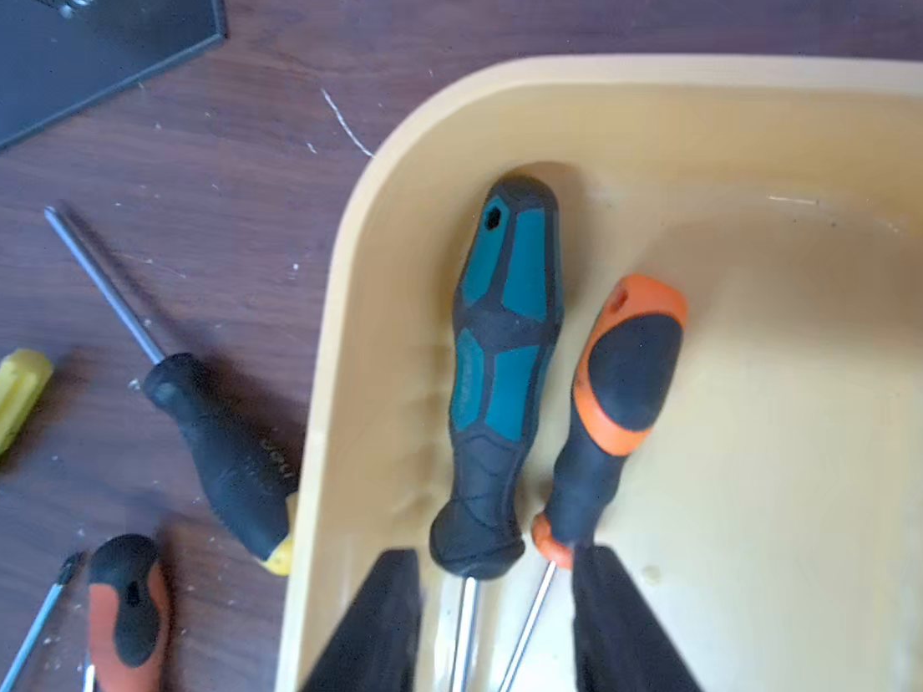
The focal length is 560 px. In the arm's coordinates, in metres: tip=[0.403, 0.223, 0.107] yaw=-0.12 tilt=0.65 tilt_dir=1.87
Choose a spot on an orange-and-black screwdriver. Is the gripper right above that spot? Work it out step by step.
Orange-and-black screwdriver: pixel (631, 348)
Spot straight below the gripper: (545, 484)
Offset right in the image ≈ 0.025 m
Offset up in the image ≈ 0.036 m
Image right, in the arm's axes = (cos(yaw), sin(yaw)) = (cos(-0.12), sin(-0.12)) = (0.993, -0.120)
Image up, in the arm's axes = (-sin(yaw), cos(yaw)) = (0.120, 0.993)
Move = offset right · image right + offset up · image up = 0.025 · (0.993, -0.120) + 0.036 · (0.120, 0.993) = (0.029, 0.033) m
Target = tip + move = (0.403, 0.223) + (0.029, 0.033) = (0.432, 0.256) m
Distance to move = √(0.029² + 0.033²) = 0.044 m
Lined up (within 0.02 m)? 0.044 ≥ 0.02, so no
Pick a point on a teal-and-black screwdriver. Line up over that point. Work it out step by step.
Teal-and-black screwdriver: pixel (509, 288)
Spot straight below the gripper: (545, 484)
Offset right in the image ≈ -0.007 m
Offset up in the image ≈ 0.052 m
Image right, in the arm's axes = (cos(yaw), sin(yaw)) = (cos(-0.12), sin(-0.12)) = (0.993, -0.120)
Image up, in the arm's axes = (-sin(yaw), cos(yaw)) = (0.120, 0.993)
Move = offset right · image right + offset up · image up = -0.007 · (0.993, -0.120) + 0.052 · (0.120, 0.993) = (-0.001, 0.052) m
Target = tip + move = (0.403, 0.223) + (-0.001, 0.052) = (0.402, 0.275) m
Distance to move = √((-0.001)² + 0.052²) = 0.052 m
Lined up to begin with (within 0.02 m)? 0.052 ≥ 0.02, so no
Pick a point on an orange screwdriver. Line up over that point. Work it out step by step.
Orange screwdriver: pixel (130, 602)
Spot straight below the gripper: (545, 484)
Offset right in the image ≈ -0.157 m
Offset up in the image ≈ -0.053 m
Image right, in the arm's axes = (cos(yaw), sin(yaw)) = (cos(-0.12), sin(-0.12)) = (0.993, -0.120)
Image up, in the arm's axes = (-sin(yaw), cos(yaw)) = (0.120, 0.993)
Move = offset right · image right + offset up · image up = -0.157 · (0.993, -0.120) + (-0.053) · (0.120, 0.993) = (-0.162, -0.034) m
Target = tip + move = (0.403, 0.223) + (-0.162, -0.034) = (0.241, 0.189) m
Distance to move = √((-0.162)² + (-0.034)²) = 0.166 m
Lined up to begin with (within 0.02 m)? 0.166 ≥ 0.02, so no
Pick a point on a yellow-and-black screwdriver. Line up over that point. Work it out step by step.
Yellow-and-black screwdriver: pixel (19, 379)
Spot straight below the gripper: (545, 484)
Offset right in the image ≈ -0.224 m
Offset up in the image ≈ 0.020 m
Image right, in the arm's axes = (cos(yaw), sin(yaw)) = (cos(-0.12), sin(-0.12)) = (0.993, -0.120)
Image up, in the arm's axes = (-sin(yaw), cos(yaw)) = (0.120, 0.993)
Move = offset right · image right + offset up · image up = -0.224 · (0.993, -0.120) + 0.020 · (0.120, 0.993) = (-0.220, 0.047) m
Target = tip + move = (0.403, 0.223) + (-0.220, 0.047) = (0.183, 0.270) m
Distance to move = √((-0.220)² + 0.047²) = 0.225 m
Lined up to begin with (within 0.02 m)? 0.225 ≥ 0.02, so no
